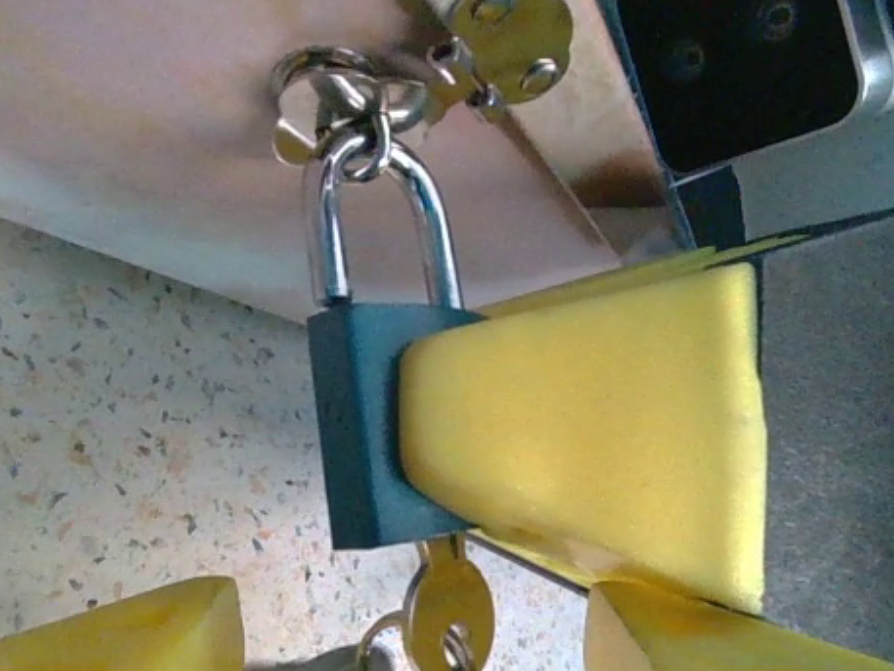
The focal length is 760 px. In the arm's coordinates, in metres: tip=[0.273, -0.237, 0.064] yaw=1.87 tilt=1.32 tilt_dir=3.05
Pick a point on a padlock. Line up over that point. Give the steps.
Padlock: at (357, 341)
Going straight down, the gripper lands at: (413, 619)
Error right in the picture: about -0.031 m
Error up in the picture: about 0.017 m
Picture right, in the arm's axes = (cos(yaw), sin(yaw)) = (cos(1.87), sin(1.87)) = (-0.295, 0.956)
Picture up, in the arm's axes = (-sin(yaw), cos(yaw)) = (-0.956, -0.295)
Move = error right * picture right + error up * picture up = -0.031 * (-0.295, 0.956) + 0.017 * (-0.956, -0.295) = (-0.007, -0.035) m
New position = tip + move = (0.273, -0.237) + (-0.007, -0.035) = (0.266, -0.272) m
Distance to move = sqrt((-0.007)^2 + (-0.035)^2) = 0.036 m
Lined up before moving (within 0.02 m)? 0.036 >= 0.02, so no
